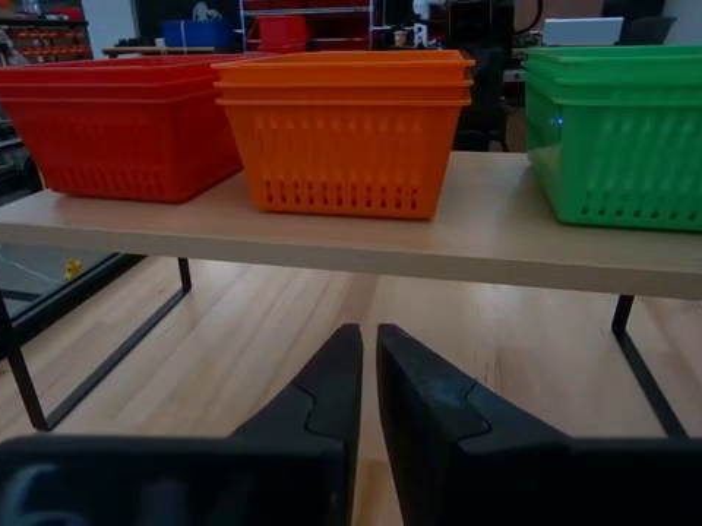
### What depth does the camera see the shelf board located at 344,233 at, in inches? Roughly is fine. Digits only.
9

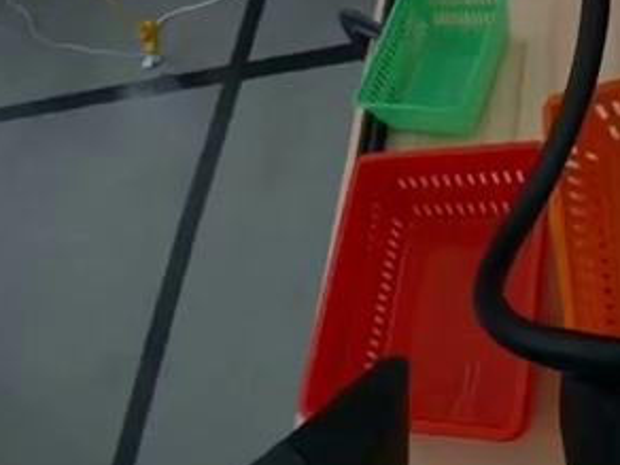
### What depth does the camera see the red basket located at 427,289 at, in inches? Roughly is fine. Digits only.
16

